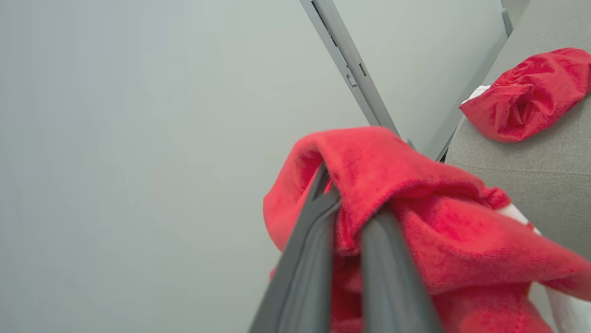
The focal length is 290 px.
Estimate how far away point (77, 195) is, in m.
0.398
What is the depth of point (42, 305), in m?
0.381
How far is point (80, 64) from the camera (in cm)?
38.4
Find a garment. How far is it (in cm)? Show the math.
Pixel: (537, 90)
Edges: (481, 133), (588, 54)
Size in pixels = sqrt((588 - 481)**2 + (133 - 54)**2) = 133 px
Physical size ~ 20.4 cm
Depth = focal length * physical size / size in pixels = 290 * 20.4 / 133 = 44.5 cm
